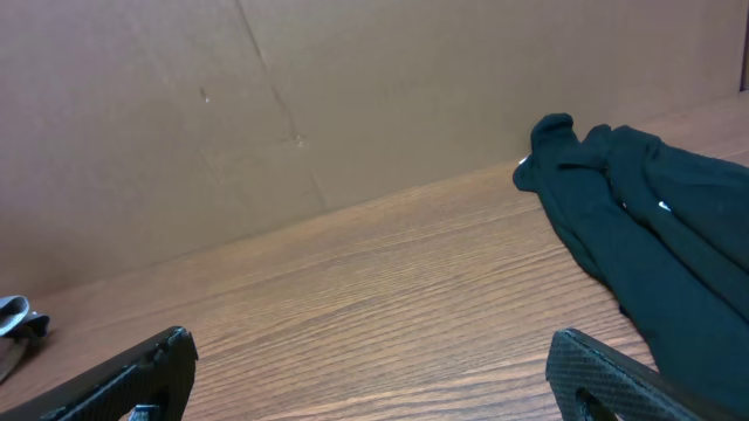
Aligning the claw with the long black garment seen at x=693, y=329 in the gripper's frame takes 21.3 cm to the right and 10.5 cm down.
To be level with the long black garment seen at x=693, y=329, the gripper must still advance 12.3 cm.
